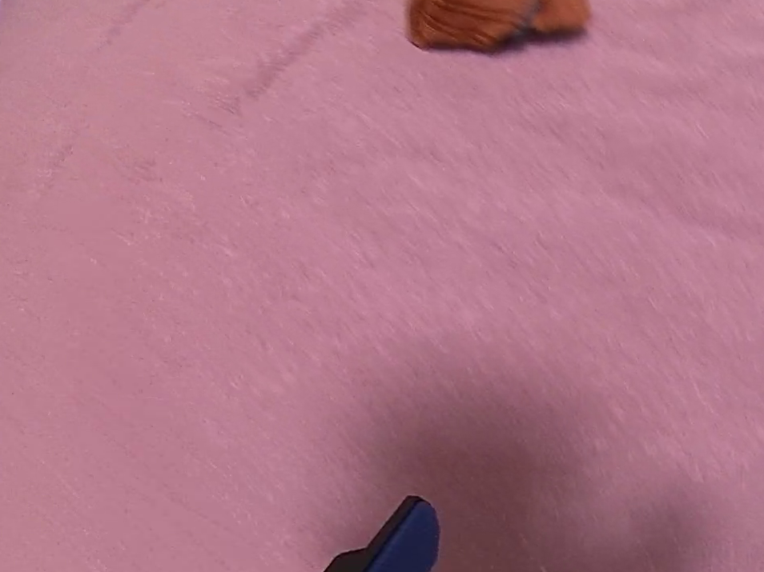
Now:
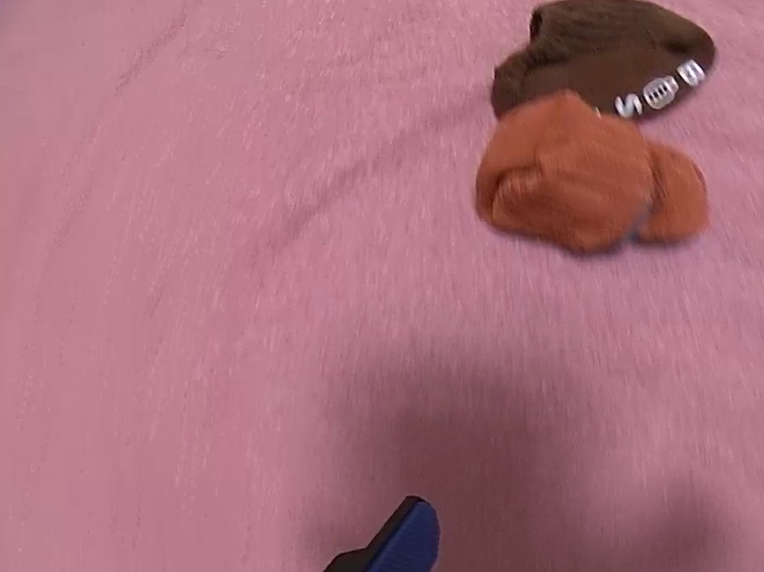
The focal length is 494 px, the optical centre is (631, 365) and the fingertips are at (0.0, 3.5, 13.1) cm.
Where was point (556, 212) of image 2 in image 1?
[466, 14]
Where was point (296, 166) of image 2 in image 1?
[267, 41]
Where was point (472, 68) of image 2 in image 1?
out of view
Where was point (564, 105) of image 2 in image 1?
out of view
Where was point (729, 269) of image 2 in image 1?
[617, 53]
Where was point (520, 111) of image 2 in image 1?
out of view
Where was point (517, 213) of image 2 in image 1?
[437, 21]
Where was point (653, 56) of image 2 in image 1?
out of view
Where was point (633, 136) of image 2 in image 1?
out of view
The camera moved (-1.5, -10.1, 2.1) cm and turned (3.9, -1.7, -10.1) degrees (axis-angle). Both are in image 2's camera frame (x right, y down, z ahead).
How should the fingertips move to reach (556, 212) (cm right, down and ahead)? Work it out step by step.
In image 1: (466, 14)
Lens distortion: too large to triangulate
Depth ~ 14.8 cm
Right of the camera ~ -2.4 cm
Down from the camera ~ -4.8 cm
Offset = (right, down, depth) - fingertips = (-2.4, -4.8, 14.8) - (0.0, 3.5, 13.1) = (-2.4, -8.3, 1.7) cm
Between the fingers? no
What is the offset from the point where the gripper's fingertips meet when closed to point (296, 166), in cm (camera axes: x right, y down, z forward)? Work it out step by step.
In image 1: (267, 41)
Lens distortion: too large to triangulate
Depth ~ 14.9 cm
Right of the camera ~ -13.1 cm
Down from the camera ~ -7.8 cm
Offset = (right, down, depth) - fingertips = (-13.1, -7.8, 14.9) - (0.0, 3.5, 13.1) = (-13.1, -11.3, 1.8) cm
Between the fingers? no
